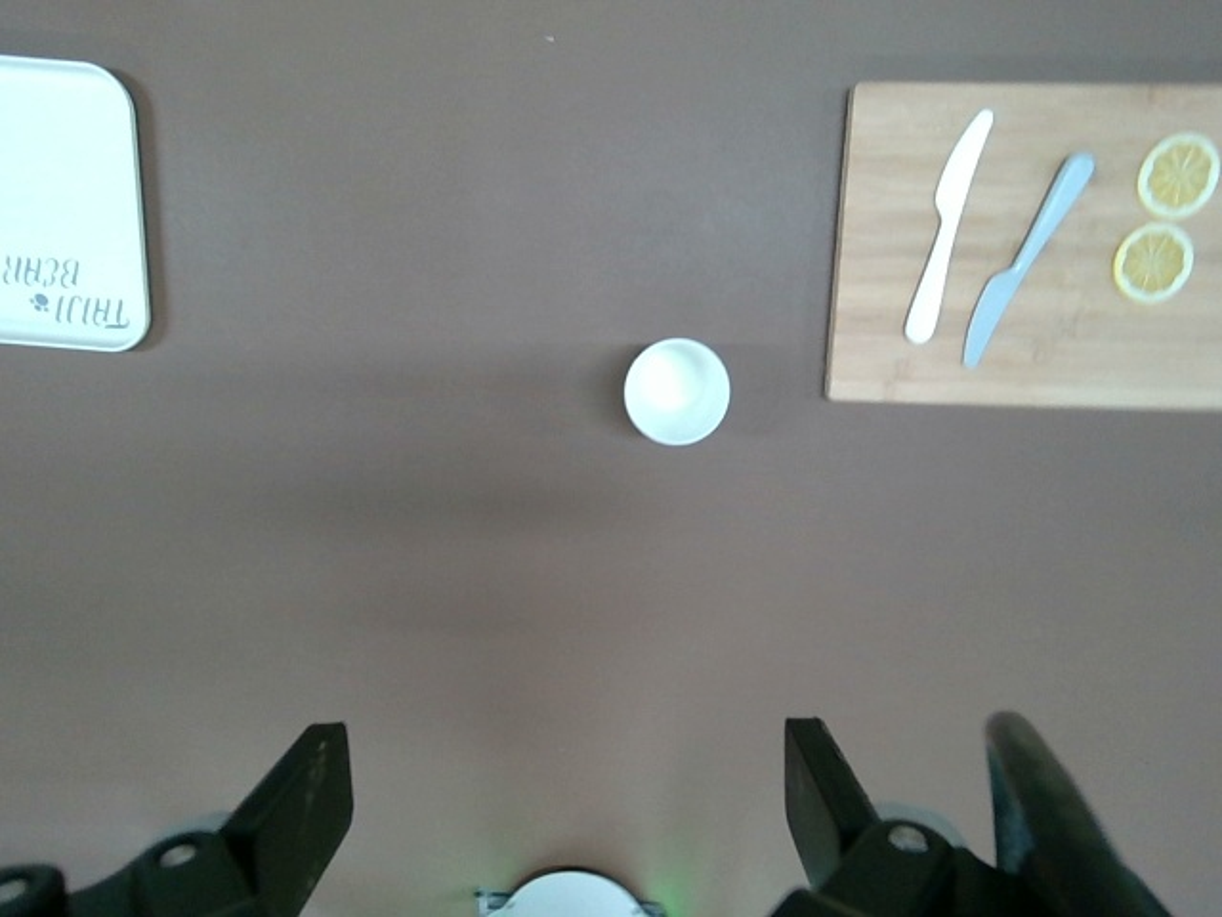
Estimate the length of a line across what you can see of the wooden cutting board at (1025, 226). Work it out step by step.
Real size ≈ 24.3 cm
Edge pixels: (1024, 403), (1026, 84)
Size in the image = √((1026 − 1024)² + (403 − 84)²) = 319 px
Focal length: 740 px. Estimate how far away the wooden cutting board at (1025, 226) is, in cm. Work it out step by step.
Depth = focal length × real size / size in the image = 740 × 24.3 / 319 = 56.4 cm
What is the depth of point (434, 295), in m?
0.605
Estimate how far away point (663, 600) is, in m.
0.662
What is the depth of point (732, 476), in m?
0.634
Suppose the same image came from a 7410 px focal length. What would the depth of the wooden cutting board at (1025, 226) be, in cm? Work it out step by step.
Depth = focal length × real size / size in the image = 7410 × 24.3 / 319 = 564.5 cm
